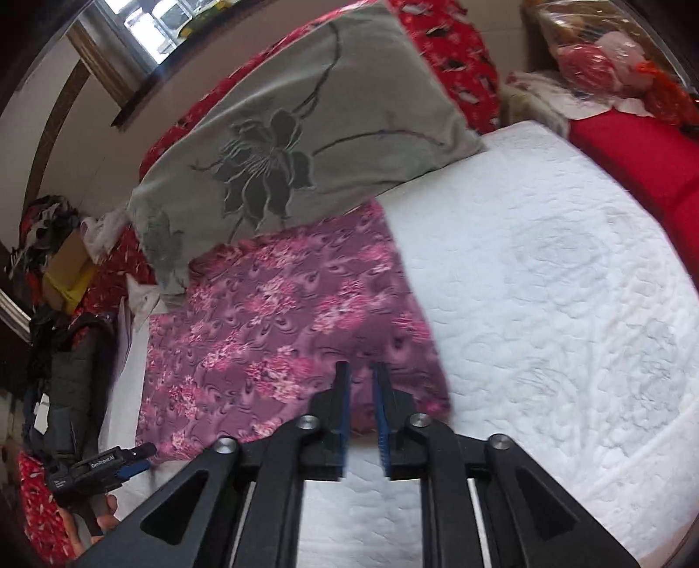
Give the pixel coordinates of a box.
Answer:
[66,262]

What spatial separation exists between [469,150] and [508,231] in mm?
162

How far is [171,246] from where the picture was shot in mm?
399

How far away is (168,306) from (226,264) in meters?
0.190

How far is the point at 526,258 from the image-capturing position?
206 millimetres

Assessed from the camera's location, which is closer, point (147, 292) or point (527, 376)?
point (527, 376)

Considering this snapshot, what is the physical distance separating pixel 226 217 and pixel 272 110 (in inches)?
6.81

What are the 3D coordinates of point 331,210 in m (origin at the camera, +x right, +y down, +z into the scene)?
(-0.029, -0.117, 0.355)

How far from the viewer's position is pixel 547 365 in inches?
6.05

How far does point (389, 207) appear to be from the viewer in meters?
0.327

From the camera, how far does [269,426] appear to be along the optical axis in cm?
20.4

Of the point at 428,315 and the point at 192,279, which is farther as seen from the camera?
the point at 192,279

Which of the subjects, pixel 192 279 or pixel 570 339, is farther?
pixel 192 279

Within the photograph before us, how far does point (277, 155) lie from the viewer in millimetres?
320

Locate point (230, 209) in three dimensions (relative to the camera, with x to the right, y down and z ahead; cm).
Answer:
(-18.3, -13.0, 36.0)

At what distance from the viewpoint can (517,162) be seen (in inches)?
10.82

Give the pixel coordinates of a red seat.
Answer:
(647,157)

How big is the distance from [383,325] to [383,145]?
0.235m

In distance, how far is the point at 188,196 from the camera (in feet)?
1.167
